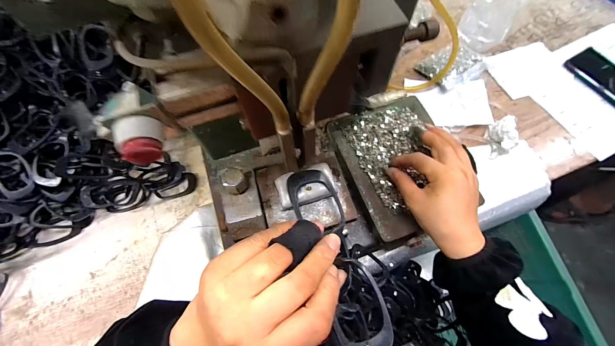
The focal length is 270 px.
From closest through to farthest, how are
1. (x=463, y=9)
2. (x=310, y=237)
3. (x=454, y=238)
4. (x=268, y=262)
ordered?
(x=268, y=262) → (x=310, y=237) → (x=454, y=238) → (x=463, y=9)

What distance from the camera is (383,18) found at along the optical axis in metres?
0.135

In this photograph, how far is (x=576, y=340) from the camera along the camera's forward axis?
11.30 inches

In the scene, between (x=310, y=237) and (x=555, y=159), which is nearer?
(x=310, y=237)

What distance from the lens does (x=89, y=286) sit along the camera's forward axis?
414mm

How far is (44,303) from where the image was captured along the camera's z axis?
1.335 feet

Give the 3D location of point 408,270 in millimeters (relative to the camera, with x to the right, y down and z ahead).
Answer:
(157, 151, 418)

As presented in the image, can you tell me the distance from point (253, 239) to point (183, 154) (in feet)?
1.257

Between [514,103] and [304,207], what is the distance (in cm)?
62.6

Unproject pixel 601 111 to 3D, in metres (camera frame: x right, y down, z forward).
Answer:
(0.768, -0.160, 0.704)

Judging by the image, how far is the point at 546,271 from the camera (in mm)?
1058

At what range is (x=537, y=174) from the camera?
0.503 m

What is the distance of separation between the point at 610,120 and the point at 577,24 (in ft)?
1.023

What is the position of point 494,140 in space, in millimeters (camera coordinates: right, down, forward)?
(356, -63, 513)

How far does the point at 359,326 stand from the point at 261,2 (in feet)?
1.063

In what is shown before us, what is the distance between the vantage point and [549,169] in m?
0.536

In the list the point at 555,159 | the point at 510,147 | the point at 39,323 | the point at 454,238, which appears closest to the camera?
the point at 454,238

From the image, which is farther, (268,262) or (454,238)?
(454,238)

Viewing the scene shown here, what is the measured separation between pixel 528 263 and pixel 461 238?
111.3 centimetres

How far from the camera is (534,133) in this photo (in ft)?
1.894

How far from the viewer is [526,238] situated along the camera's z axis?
1.118m

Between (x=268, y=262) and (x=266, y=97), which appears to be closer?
(x=266, y=97)

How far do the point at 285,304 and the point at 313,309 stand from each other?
1.7 centimetres
